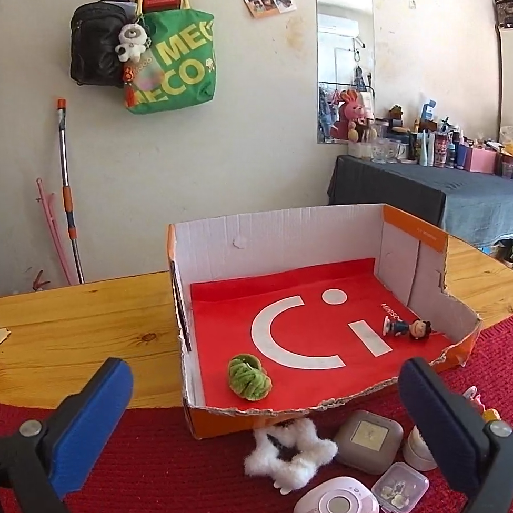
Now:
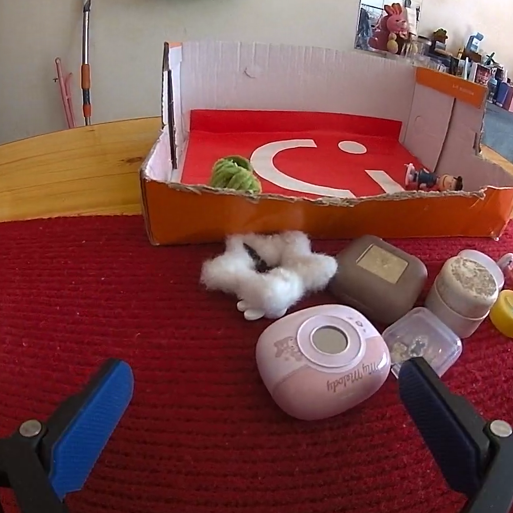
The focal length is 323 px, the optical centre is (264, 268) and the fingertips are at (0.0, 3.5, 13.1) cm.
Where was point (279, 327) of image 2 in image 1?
[307, 501]
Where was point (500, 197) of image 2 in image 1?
[461, 347]
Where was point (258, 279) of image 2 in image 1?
[286, 470]
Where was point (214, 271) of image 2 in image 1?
[254, 466]
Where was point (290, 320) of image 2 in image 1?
[313, 495]
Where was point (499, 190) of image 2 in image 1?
[459, 345]
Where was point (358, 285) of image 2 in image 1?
[353, 456]
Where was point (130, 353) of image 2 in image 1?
out of view
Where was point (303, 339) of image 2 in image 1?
[323, 508]
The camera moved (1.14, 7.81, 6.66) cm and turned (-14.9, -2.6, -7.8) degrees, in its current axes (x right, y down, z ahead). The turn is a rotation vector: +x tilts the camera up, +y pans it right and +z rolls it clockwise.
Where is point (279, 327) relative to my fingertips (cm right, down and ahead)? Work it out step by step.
Match in image 1: (307, 501)
Lens distortion: too large to triangulate
Depth by eye ≈ 12.3 cm
Right of the camera = (x - centre x) · depth / focal length = (279 - 264) · 12.3 / 323 = 0.6 cm
Down from the camera = (y - centre y) · depth / focal length = (327 - 268) · 12.3 / 323 = 2.2 cm
Offset = (right, down, depth) - fingertips = (0.6, 2.2, 12.3) - (0.0, 3.5, 13.1) = (0.6, -1.3, -0.8) cm
Between the fingers? maybe
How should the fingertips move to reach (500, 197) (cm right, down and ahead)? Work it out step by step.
Match in image 1: (461, 347)
Lens distortion: too large to triangulate
Depth by eye ≈ 17.7 cm
Right of the camera ≈ 16.3 cm
Down from the camera ≈ -4.9 cm
Offset = (right, down, depth) - fingertips = (16.3, -4.9, 17.7) - (0.0, 3.5, 13.1) = (16.3, -8.4, 4.6) cm
Between the fingers? no
